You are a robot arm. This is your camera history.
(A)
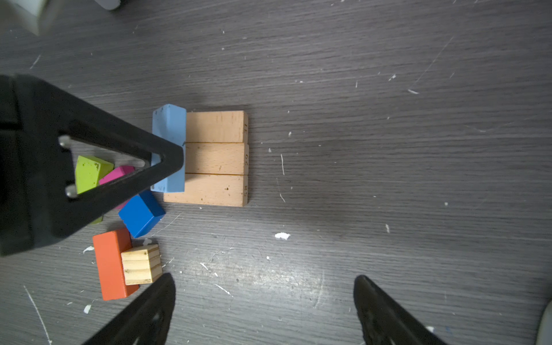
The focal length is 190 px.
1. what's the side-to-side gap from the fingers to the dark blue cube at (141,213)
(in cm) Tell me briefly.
It's 11.3 cm left.
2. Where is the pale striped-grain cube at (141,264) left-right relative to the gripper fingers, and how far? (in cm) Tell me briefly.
Should be 11.5 cm left.
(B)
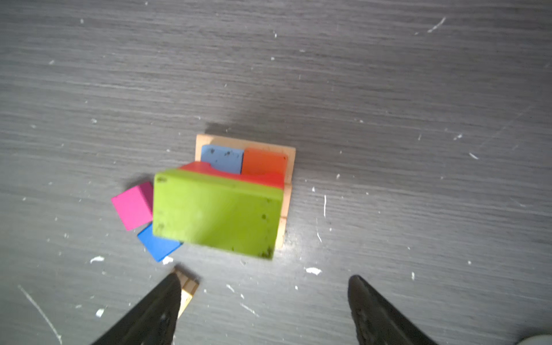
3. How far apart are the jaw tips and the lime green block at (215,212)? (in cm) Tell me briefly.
Around 4.1 cm to the lime green block at (215,212).
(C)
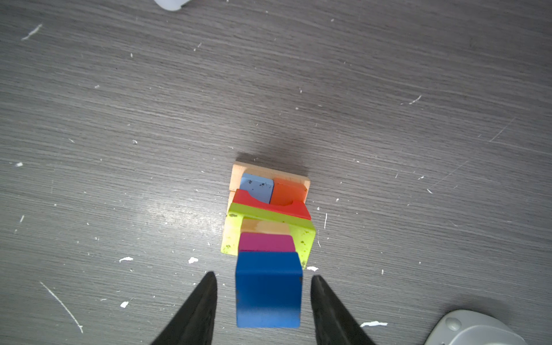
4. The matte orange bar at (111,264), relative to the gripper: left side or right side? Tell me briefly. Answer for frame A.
Left, that's it.
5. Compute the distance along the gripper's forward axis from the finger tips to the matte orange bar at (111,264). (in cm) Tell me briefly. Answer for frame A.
It's 6.7 cm.
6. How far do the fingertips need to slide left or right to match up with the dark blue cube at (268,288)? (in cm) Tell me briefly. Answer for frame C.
For the dark blue cube at (268,288): 0.2 cm right.
